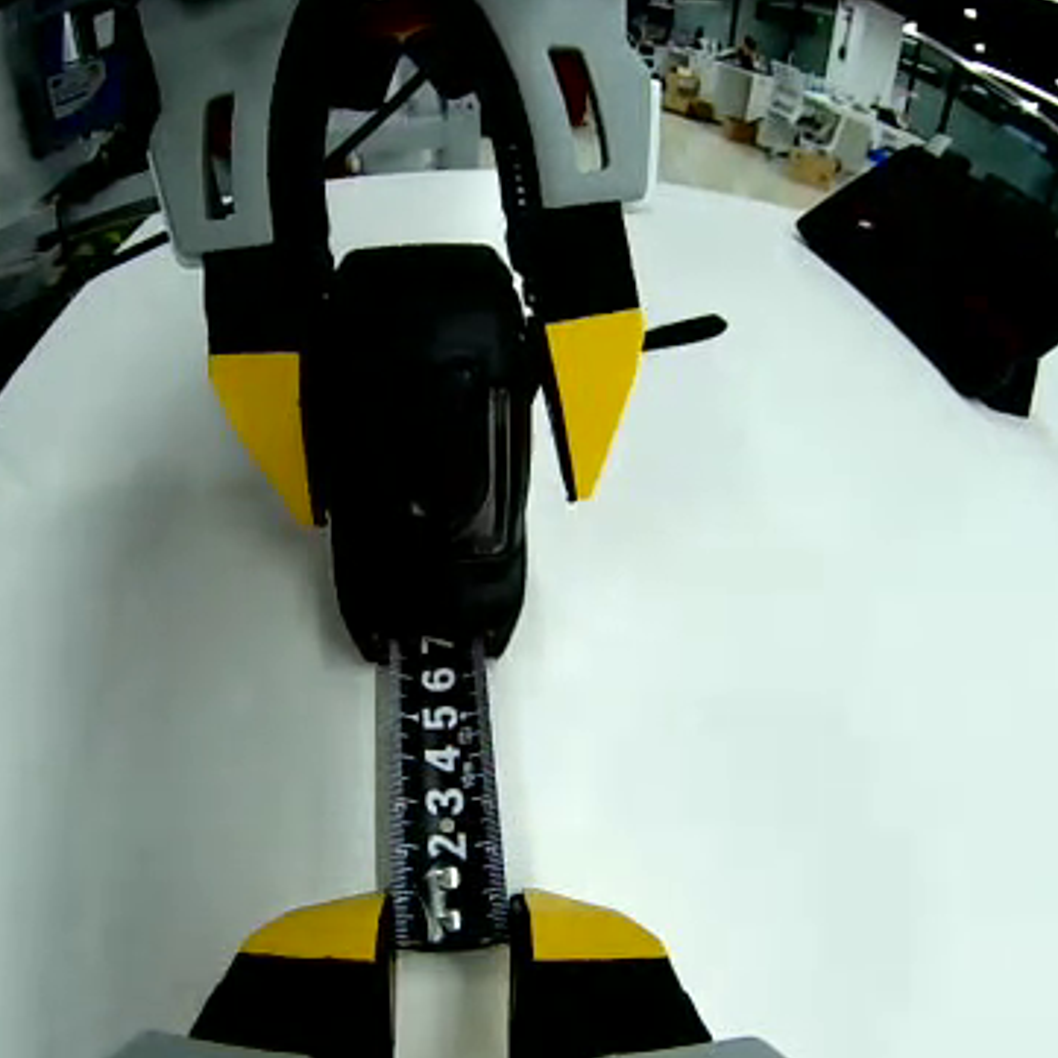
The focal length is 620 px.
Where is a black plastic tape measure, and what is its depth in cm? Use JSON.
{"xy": [444, 810], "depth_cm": 12.7}
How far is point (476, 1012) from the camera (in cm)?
11.3
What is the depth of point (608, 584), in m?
0.18
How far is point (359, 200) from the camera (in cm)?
42.0
